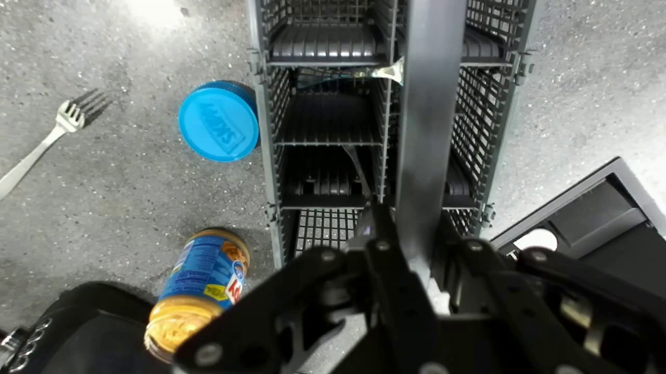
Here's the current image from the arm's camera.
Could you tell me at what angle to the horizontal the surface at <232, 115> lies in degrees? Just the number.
2
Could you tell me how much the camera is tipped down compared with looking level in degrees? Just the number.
58
